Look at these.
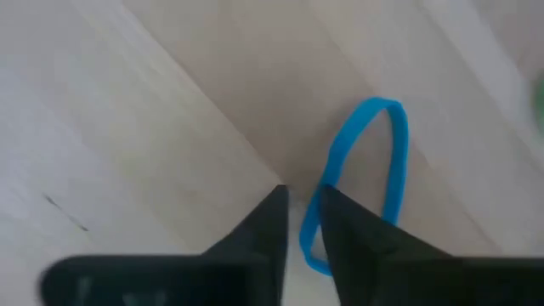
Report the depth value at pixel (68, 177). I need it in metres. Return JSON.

{"answer_m": 0.094}

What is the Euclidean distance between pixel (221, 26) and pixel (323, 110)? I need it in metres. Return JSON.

{"answer_m": 0.042}

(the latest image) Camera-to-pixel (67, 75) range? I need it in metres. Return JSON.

{"answer_m": 0.088}

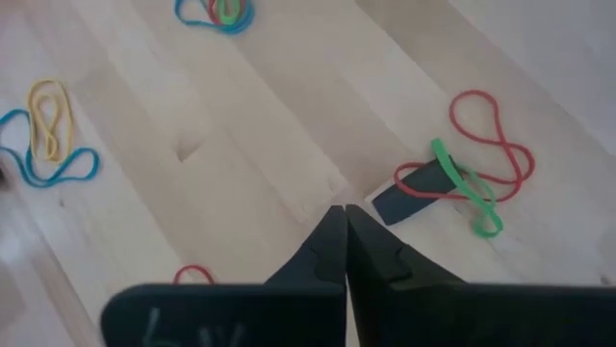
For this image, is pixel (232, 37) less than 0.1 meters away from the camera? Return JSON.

{"answer": false}

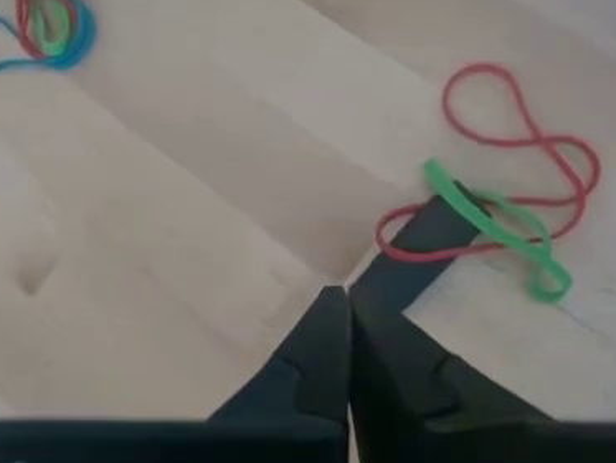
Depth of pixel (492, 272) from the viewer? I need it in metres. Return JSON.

{"answer_m": 0.218}

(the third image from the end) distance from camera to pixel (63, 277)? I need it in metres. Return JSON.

{"answer_m": 0.034}

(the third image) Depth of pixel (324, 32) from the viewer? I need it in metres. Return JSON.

{"answer_m": 0.239}

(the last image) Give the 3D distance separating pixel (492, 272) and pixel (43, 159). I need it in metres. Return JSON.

{"answer_m": 0.215}

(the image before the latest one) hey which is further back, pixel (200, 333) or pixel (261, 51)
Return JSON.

{"answer": "pixel (261, 51)"}

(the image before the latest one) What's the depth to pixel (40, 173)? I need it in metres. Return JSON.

{"answer_m": 0.281}

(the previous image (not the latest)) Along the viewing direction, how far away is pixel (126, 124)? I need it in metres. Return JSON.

{"answer_m": 0.269}

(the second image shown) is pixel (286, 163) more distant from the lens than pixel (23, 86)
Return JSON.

{"answer": false}

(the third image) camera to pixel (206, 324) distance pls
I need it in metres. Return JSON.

{"answer_m": 0.237}

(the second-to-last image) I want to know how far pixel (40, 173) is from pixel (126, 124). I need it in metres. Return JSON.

{"answer_m": 0.096}

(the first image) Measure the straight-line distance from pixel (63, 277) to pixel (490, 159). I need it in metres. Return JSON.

{"answer_m": 0.119}

